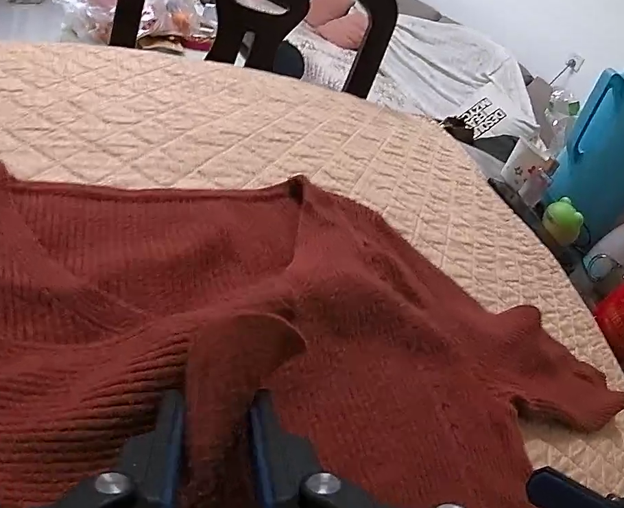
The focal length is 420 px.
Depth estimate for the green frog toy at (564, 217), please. 53.3 cm
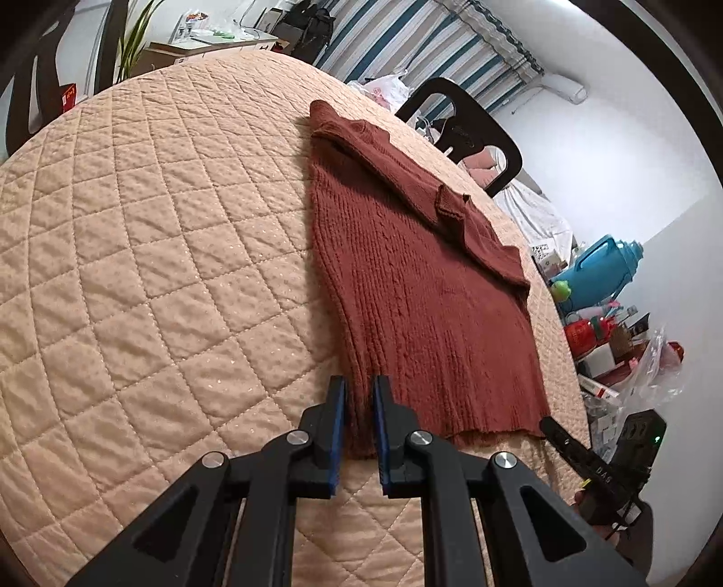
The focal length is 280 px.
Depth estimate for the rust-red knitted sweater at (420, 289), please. 20.1 cm
